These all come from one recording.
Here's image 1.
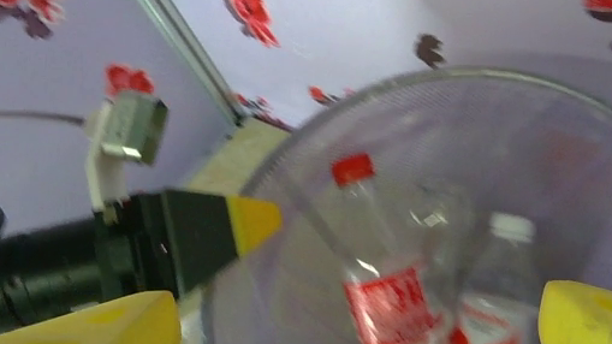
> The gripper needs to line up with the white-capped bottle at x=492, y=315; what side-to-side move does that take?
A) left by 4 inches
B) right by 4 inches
B
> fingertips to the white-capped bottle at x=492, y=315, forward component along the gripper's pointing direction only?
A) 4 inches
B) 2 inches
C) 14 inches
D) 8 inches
D
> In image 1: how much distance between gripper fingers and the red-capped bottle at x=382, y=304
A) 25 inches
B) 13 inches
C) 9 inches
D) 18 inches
C
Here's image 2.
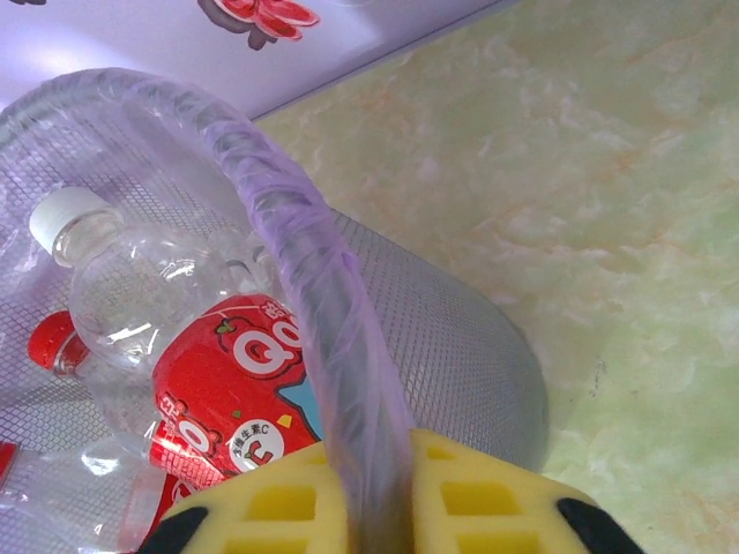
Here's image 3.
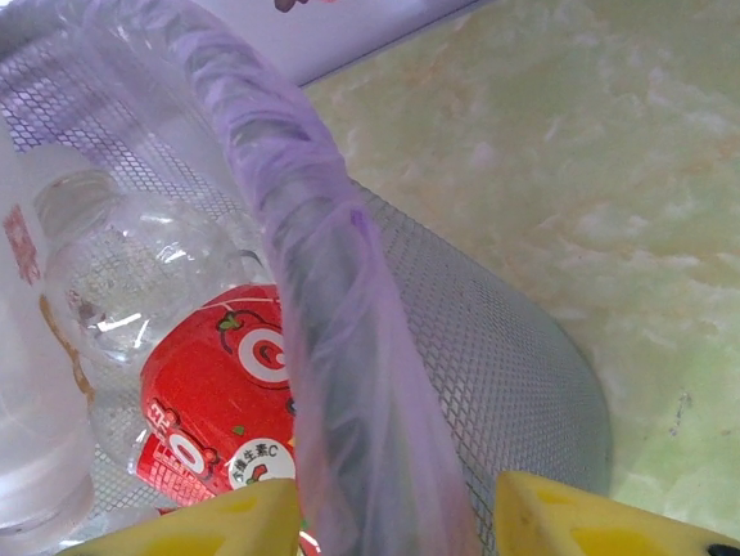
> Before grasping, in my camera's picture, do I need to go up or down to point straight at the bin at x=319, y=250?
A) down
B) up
B
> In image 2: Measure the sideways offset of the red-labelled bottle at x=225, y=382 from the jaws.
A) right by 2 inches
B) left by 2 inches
B
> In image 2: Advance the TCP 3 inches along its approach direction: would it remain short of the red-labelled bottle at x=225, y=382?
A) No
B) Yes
A
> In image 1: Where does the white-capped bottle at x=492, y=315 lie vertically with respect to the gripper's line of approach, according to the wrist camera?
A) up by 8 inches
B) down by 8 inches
B
